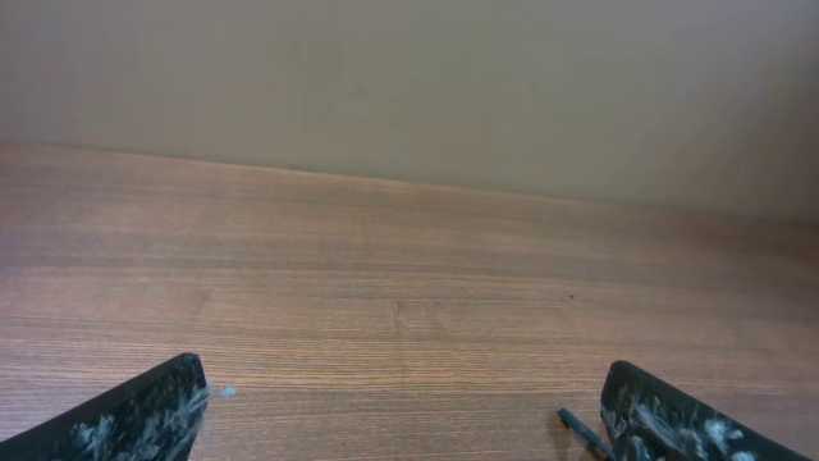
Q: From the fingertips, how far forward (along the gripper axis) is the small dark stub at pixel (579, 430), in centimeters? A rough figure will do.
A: Looks like 13 centimeters.
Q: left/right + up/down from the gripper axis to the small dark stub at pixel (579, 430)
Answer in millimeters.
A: Shift 121 millimeters right and 185 millimeters down.
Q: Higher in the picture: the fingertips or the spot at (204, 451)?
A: In the picture, the fingertips appear higher than the spot at (204, 451).
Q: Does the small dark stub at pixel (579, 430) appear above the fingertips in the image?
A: No.
